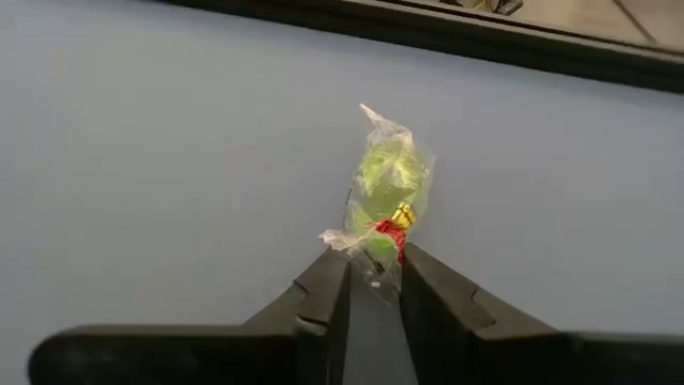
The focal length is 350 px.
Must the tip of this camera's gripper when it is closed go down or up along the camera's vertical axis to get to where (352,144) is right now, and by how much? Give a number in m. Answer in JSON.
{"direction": "up", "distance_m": 0.038}

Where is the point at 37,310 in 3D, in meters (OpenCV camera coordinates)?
(-0.076, 0.029, 0.085)

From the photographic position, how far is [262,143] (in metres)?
0.13

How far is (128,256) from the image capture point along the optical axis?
9.7cm

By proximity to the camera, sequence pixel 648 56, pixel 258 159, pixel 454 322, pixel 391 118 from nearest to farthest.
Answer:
pixel 454 322
pixel 258 159
pixel 391 118
pixel 648 56

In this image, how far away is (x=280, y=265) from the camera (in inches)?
4.03

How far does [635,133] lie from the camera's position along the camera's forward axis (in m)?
0.17

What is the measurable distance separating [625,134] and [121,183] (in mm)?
223

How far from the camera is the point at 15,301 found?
0.281ft

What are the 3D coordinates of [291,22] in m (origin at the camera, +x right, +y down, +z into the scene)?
(-0.030, -0.095, 0.191)

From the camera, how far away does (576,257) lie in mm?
121

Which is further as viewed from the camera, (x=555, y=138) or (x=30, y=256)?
(x=555, y=138)

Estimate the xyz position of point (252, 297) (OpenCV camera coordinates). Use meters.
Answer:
(-0.026, 0.028, 0.096)

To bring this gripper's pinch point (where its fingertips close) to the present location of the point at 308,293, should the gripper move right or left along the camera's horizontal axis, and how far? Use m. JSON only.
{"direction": "left", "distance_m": 0.018}

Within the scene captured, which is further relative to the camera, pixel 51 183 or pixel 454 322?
pixel 51 183

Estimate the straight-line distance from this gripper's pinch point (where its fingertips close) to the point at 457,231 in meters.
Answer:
0.03

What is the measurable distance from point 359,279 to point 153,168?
0.08 metres

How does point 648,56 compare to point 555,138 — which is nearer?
point 555,138

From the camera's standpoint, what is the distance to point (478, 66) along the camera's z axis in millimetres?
189

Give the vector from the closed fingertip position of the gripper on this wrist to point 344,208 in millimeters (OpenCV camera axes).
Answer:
(-11, -14, 10)

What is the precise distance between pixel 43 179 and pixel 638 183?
8.91 inches

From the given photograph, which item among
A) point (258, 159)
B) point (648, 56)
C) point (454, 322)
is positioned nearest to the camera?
point (454, 322)

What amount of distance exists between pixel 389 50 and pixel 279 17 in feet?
0.21

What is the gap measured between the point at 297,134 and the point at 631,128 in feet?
0.56

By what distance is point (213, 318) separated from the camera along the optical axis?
0.298 ft

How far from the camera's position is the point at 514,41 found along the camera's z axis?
20.9cm

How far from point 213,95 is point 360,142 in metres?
0.06
